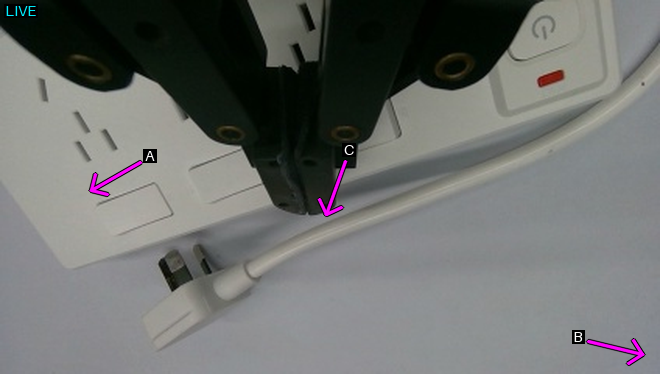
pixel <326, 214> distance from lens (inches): 6
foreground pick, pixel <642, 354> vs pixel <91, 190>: pixel <91, 190>
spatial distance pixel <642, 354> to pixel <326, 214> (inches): 6
